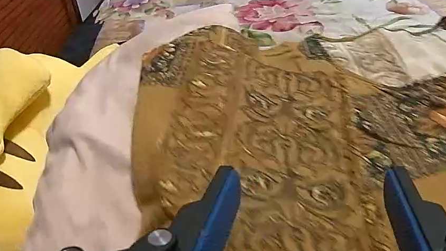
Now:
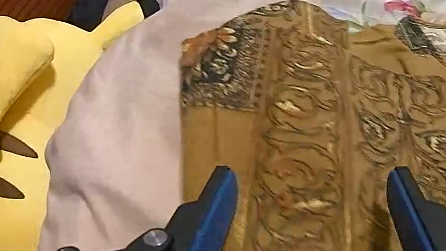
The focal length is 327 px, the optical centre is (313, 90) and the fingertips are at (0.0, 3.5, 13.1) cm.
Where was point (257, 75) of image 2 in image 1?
[183, 68]
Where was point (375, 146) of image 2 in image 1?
[258, 112]
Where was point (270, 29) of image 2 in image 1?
[195, 42]
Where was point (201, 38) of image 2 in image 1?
[154, 51]
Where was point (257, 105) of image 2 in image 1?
[181, 83]
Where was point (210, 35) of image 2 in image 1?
[159, 48]
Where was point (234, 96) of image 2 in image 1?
[168, 79]
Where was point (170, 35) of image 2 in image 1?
[136, 53]
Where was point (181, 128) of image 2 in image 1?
[136, 100]
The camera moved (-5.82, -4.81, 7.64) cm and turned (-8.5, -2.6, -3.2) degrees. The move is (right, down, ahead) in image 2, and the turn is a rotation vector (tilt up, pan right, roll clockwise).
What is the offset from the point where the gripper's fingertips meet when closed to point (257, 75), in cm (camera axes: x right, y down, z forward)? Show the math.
Same point in image 1: (183, 68)
Lens distortion: small
Corrected for the turn = (183, 68) rotated by (8.5, 2.6, 3.2) degrees = (200, 12)
Parallax in y = 12 - 75 = -63 px
Pixels from centre = 12 - 90 = -78 px
Depth = (focal length * move down - pixels from centre * move ahead) / parallax = (327 * (-4.81) - (-78) * 7.64) / (-63) = (-1572.87 - (-595.92)) / (-63) = -976.95 / (-63) = 15.5 cm
Right of the camera = (x - centre x) * depth / focal length = (257 - 313) * 15.5 / 327 = -2.7 cm
Down from the camera = (y - centre y) * depth / focal length = (75 - 90) * 15.5 / 327 = -0.7 cm
From the fingertips = (right, down, depth) - fingertips = (-2.7, -0.7, 15.5) - (0.0, 3.5, 13.1) = (-2.7, -4.2, 2.4) cm
Between the fingers? no
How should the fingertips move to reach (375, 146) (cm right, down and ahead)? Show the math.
Same point in image 1: (258, 112)
Lens distortion: small
Corrected for the turn = (258, 112) rotated by (8.5, 2.6, 3.2) degrees = (273, 61)
Parallax in x = 273 - 375 = -102 px
Pixels from centre = 273 - 313 = -40 px
Depth = (focal length * move right - pixels from centre * move ahead) / parallax = (327 * (-5.82) - (-40) * 7.64) / (-102) = (-1903.14 - (-305.6)) / (-102) = -1597.54 / (-102) = 15.7 cm
Right of the camera = (x - centre x) * depth / focal length = (375 - 313) * 15.7 / 327 = 3.0 cm
Down from the camera = (y - centre y) * depth / focal length = (146 - 90) * 15.7 / 327 = 2.7 cm
From the fingertips = (right, down, depth) - fingertips = (3.0, 2.7, 15.7) - (0.0, 3.5, 13.1) = (3.0, -0.8, 2.6) cm
Between the fingers? no
